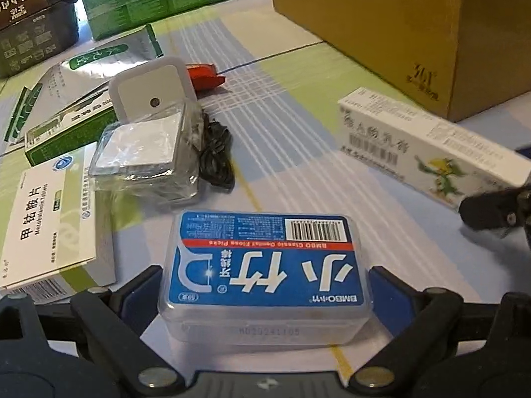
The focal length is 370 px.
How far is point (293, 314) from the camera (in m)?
0.13
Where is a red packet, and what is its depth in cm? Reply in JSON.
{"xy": [205, 81], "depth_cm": 33.4}
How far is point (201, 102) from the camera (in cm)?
33.7
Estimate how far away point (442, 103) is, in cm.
25.4
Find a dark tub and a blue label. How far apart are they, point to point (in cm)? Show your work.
Dark tub: pixel (22, 14), depth: about 43.9 cm
Blue label: pixel (265, 267), depth: about 13.9 cm
Gap in the image plane: about 47.9 cm
Depth gap = 43.9 - 13.9 = 30.0 cm
Distance = sqrt(gap in the image plane^2 + depth gap^2) = sqrt(47.9^2 + 30.0^2) = 56.5 cm
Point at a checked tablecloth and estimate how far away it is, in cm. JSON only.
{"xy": [304, 103], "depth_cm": 30.9}
